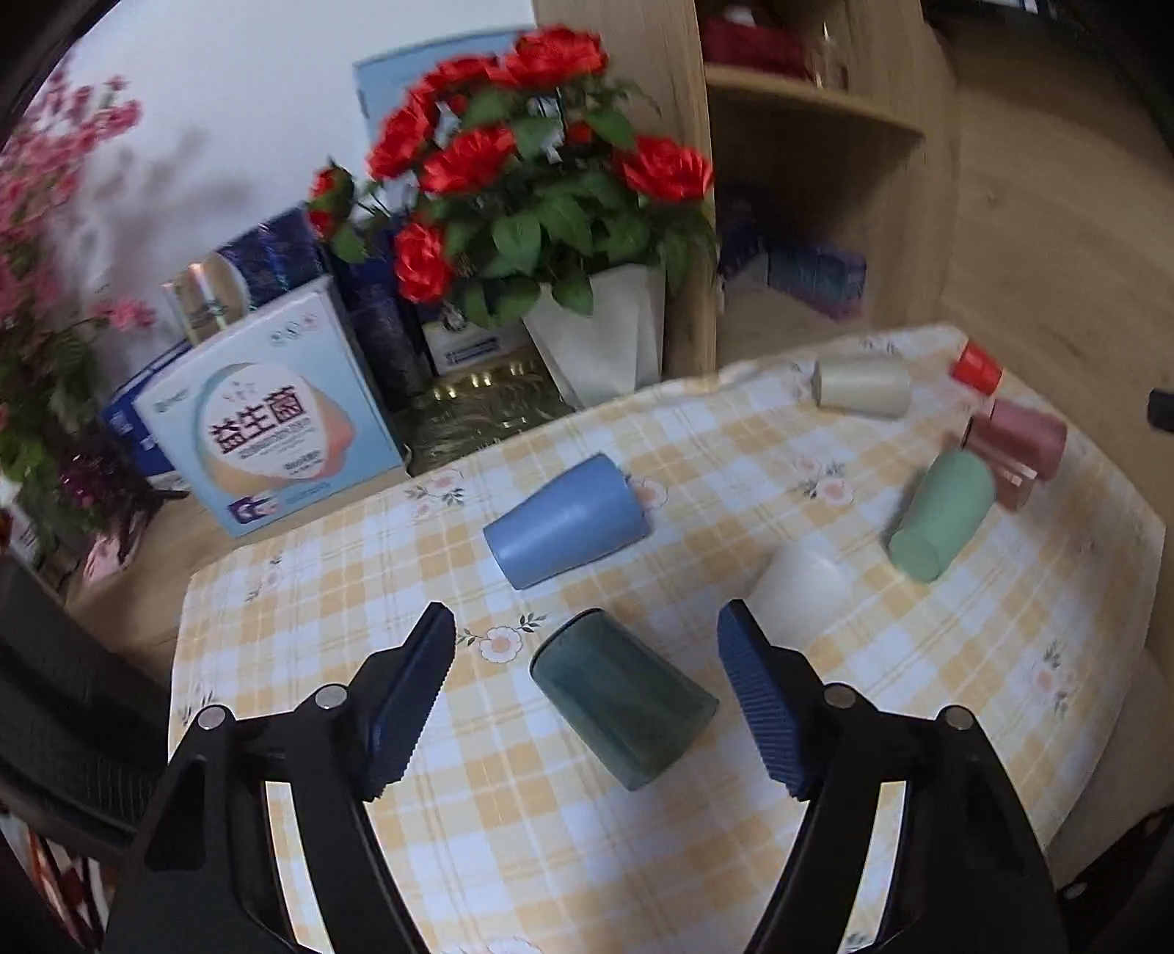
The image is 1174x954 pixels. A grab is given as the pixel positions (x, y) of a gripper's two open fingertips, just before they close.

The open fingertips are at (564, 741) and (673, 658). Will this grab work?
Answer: Yes

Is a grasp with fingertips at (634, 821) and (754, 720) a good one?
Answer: No

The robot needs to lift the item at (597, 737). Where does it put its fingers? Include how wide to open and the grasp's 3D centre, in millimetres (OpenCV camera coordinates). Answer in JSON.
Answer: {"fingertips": [[561, 748], [672, 652]], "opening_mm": 84, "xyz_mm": [20, 118, 231]}

